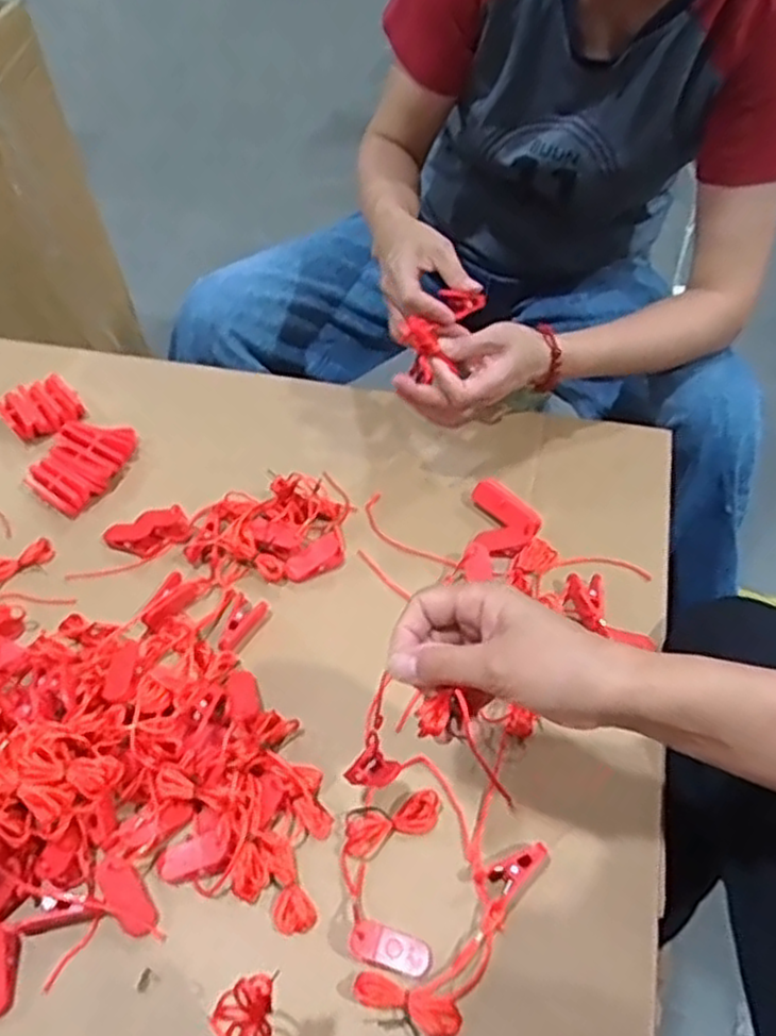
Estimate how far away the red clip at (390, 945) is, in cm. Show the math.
Edge pixels: (349, 934), (432, 964)
Actual span ≈ 5.2 cm
Span in pixels = √((432 - 349)² + (964 - 934)²) = 88 px
Focal length ≈ 780 px
Distance from the camera = focal length × actual span / span in pixels = 780 × 5.2 / 88 = 46.1 cm
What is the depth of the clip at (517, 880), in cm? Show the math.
Edge pixels: (542, 843), (493, 902)
Actual span ≈ 4.7 cm
Span in pixels = √((542 - 493)² + (902 - 843)²) = 77 px
Distance from the camera = focal length × actual span / span in pixels = 780 × 4.7 / 77 = 47.6 cm
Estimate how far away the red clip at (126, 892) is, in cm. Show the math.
Edge pixels: (105, 857), (144, 936)
Actual span ≈ 5.4 cm
Span in pixels = √((144 - 105)² + (936 - 857)²) = 88 px
Distance from the camera = focal length × actual span / span in pixels = 780 × 5.4 / 88 = 47.9 cm
